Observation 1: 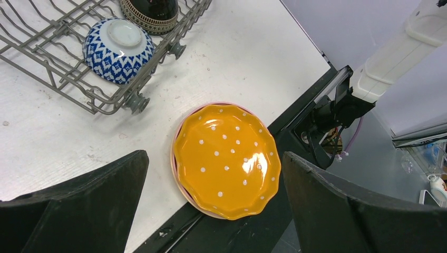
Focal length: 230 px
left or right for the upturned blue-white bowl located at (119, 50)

left

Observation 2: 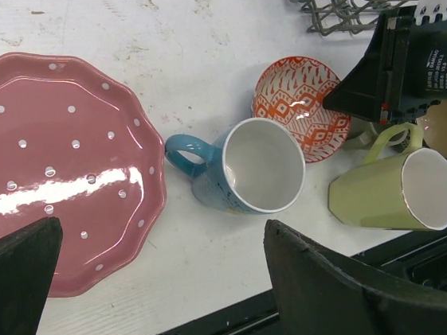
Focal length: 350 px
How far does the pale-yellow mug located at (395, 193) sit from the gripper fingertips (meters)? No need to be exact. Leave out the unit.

0.29

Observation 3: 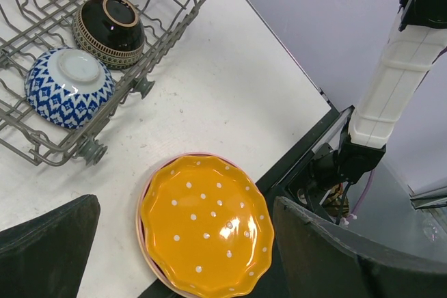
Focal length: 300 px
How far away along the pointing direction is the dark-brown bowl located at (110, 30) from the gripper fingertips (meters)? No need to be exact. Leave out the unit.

0.33

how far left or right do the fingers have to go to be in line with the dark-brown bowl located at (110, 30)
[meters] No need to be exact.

left by 0.12

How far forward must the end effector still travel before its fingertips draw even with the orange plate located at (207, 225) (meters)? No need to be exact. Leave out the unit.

0.11

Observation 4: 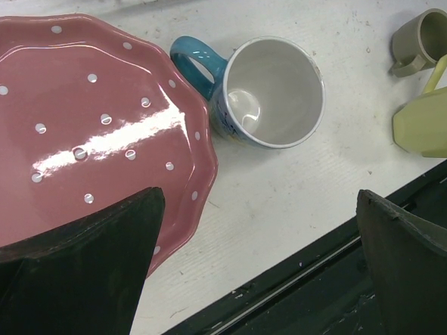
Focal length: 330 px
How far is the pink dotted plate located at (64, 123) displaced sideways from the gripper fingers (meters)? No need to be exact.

left by 0.14

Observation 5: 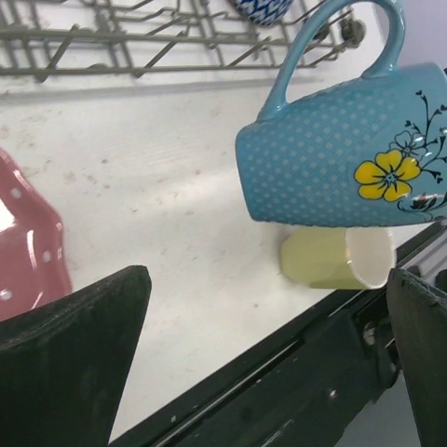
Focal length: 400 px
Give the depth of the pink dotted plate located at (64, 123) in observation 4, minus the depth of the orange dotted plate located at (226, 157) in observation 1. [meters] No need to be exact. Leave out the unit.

-0.16

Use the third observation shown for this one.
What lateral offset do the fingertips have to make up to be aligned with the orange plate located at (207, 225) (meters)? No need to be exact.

right by 0.02

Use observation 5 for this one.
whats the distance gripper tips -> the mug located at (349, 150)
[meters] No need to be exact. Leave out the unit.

0.07

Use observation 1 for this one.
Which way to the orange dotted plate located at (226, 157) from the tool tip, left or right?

right

